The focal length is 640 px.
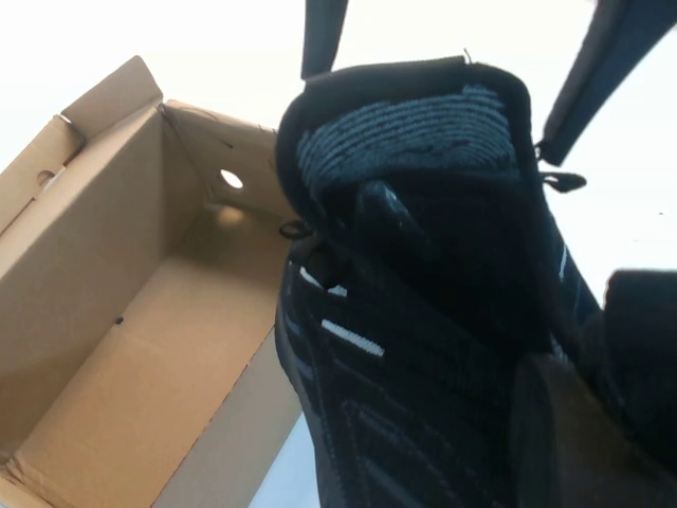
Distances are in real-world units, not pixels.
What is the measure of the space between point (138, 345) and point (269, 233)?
0.158 meters

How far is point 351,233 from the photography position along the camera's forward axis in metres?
0.153

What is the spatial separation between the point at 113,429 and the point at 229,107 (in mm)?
382

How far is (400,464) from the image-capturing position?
140mm

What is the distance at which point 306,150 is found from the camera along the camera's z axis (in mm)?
144

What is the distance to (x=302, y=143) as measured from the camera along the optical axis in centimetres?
14.4

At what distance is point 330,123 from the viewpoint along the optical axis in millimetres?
141

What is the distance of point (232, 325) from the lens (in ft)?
1.850

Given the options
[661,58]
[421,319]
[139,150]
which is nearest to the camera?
[421,319]

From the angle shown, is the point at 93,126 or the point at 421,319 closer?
the point at 421,319

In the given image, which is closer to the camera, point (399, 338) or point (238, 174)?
point (399, 338)

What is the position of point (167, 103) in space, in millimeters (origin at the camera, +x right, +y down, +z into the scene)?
(-147, -146, 570)

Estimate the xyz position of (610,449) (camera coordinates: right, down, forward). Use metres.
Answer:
(0.033, 0.021, 0.077)

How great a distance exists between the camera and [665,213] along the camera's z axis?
0.545m

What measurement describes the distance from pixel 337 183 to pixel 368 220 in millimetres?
11

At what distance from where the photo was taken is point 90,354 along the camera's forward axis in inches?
22.55

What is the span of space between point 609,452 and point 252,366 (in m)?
0.350

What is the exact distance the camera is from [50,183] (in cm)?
68.1

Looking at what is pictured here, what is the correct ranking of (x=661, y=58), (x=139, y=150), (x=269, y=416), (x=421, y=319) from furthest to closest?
(x=661, y=58)
(x=139, y=150)
(x=269, y=416)
(x=421, y=319)

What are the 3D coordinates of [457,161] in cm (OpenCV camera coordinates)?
(2.9, -2.6, 15.3)

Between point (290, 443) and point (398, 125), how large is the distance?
391 mm
